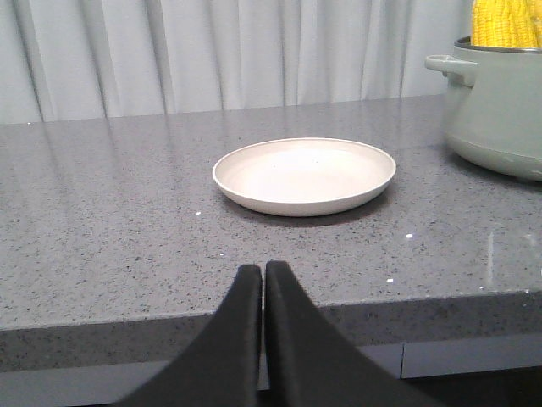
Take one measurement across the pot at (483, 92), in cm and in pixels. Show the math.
Physical size ≈ 12.1 cm
Edges: (483, 47), (483, 165)
Size in the image = 165 - 47 = 118 px
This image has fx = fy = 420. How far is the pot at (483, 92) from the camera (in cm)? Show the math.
Depth = focal length · physical size / size in the image = 420 · 12.1 / 118 = 43.1 cm
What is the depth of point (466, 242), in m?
0.344
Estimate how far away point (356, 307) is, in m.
0.286
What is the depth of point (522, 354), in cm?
31.9
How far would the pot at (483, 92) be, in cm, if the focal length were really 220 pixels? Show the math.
Depth = focal length · physical size / size in the image = 220 · 12.1 / 118 = 22.6 cm
